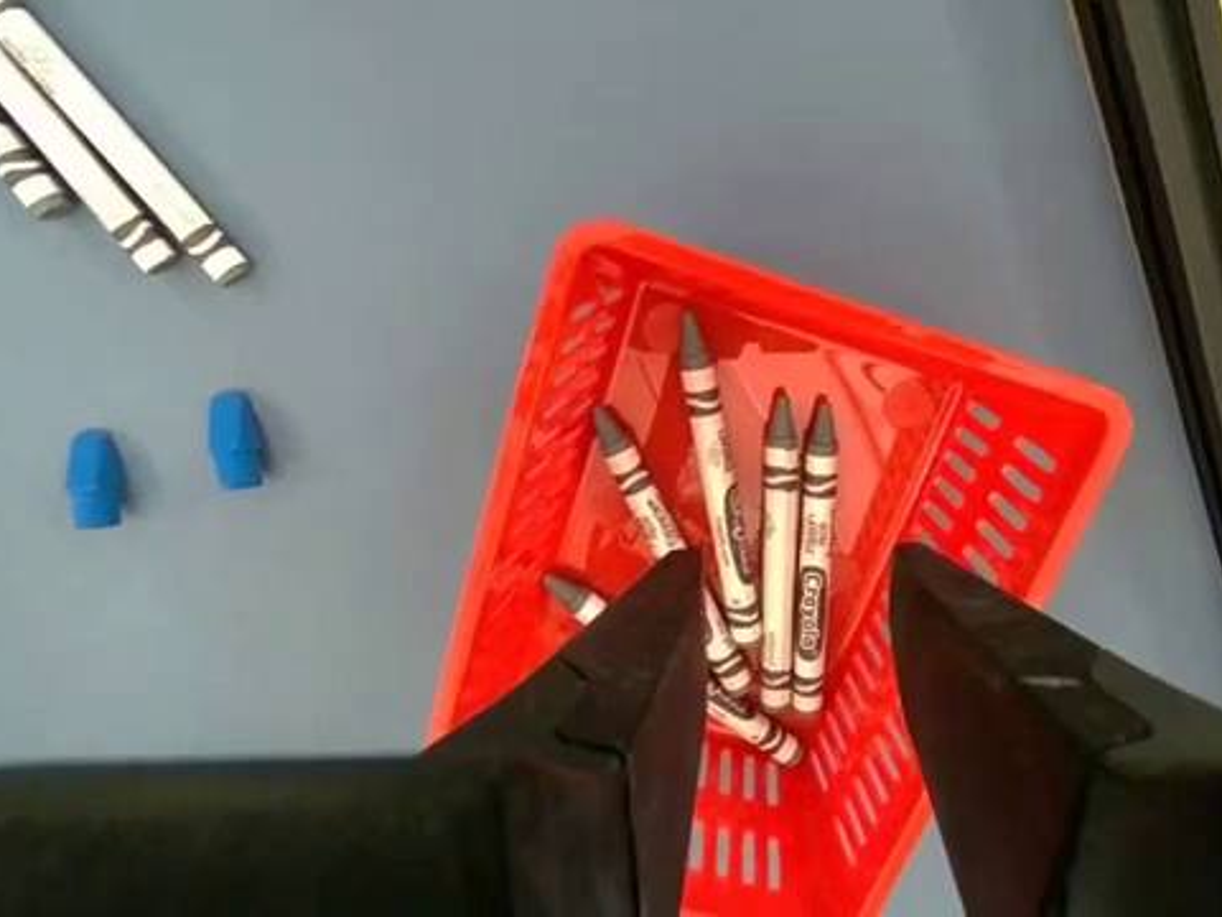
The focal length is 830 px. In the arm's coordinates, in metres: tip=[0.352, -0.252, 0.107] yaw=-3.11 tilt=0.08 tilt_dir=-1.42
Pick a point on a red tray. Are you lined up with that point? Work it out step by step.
Red tray: pixel (1039, 485)
Spot straight below the gripper: (767, 416)
Error right in the image ≈ 0.055 m
Error up in the image ≈ -0.006 m
Image right, in the arm's axes = (cos(yaw), sin(yaw)) = (cos(-3.11), sin(-3.11)) = (-1.000, -0.032)
Image up, in the arm's axes = (-sin(yaw), cos(yaw)) = (0.032, -1.000)
Move = error right × image right + error up × image up = 0.055 × (-1.000, -0.032) + (-0.006) × (0.032, -1.000) = (-0.055, 0.004) m
New position = tip + move = (0.352, -0.252) + (-0.055, 0.004) = (0.297, -0.248) m
Length of the move = √((-0.055)² + 0.004²) = 0.055 m
Lined up (within 0.02 m)? 0.055 ≥ 0.02, so no
